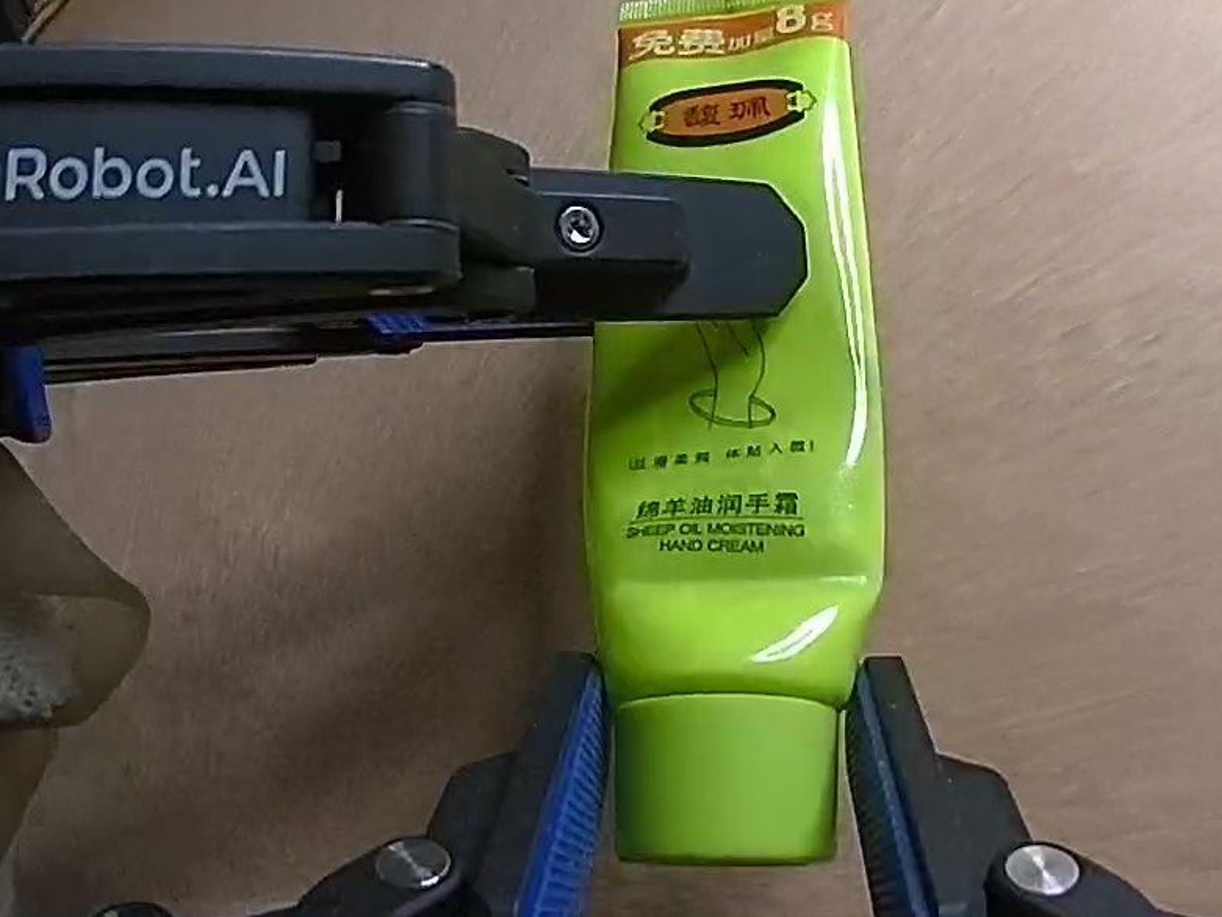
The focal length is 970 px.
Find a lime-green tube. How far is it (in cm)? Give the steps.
Position in the image: (733, 440)
Edge pixels: (590, 420), (880, 420)
Size in pixels = 880 - 590 = 290 px
Physical size ≈ 3.9 cm
Depth = focal length * physical size / size in pixels = 970 * 3.9 / 290 = 13.0 cm
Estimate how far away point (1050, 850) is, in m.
0.077
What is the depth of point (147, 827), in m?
0.197
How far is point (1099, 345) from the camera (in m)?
0.171
